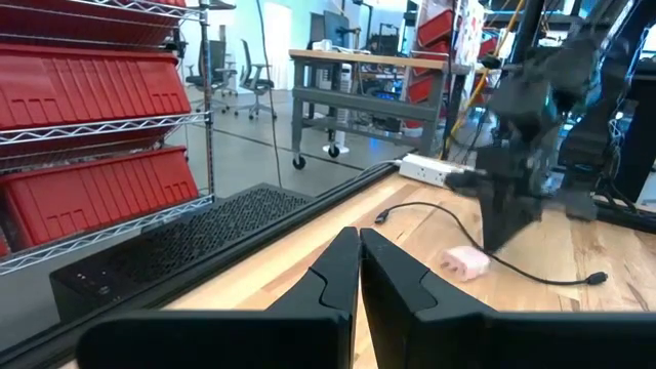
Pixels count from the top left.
Q1. What is the distance between the camera and the spot at column 625, row 174? I need it in metres. Use a full sentence.
A1. The spot at column 625, row 174 sits 0.900 meters from the camera.

Q2. What is the distance between the camera and the spot at column 106, row 80? I need it in metres. Use a full sentence.
A2. The spot at column 106, row 80 sits 0.961 meters from the camera.

Q3. What is the distance between the camera and the spot at column 605, row 137? I need it in metres. Use a full sentence.
A3. The spot at column 605, row 137 sits 0.574 meters from the camera.

Q4. What is the distance between the camera and the spot at column 259, row 216? I need it in metres. Use a full sentence.
A4. The spot at column 259, row 216 sits 0.837 meters from the camera.

Q5. What is the distance between the camera and the spot at column 448, row 108? I need it in metres. Use a full sentence.
A5. The spot at column 448, row 108 sits 2.274 meters from the camera.

Q6. What is the distance between the camera and the spot at column 104, row 191? I need it in metres. Use a full sentence.
A6. The spot at column 104, row 191 sits 1.046 meters from the camera.

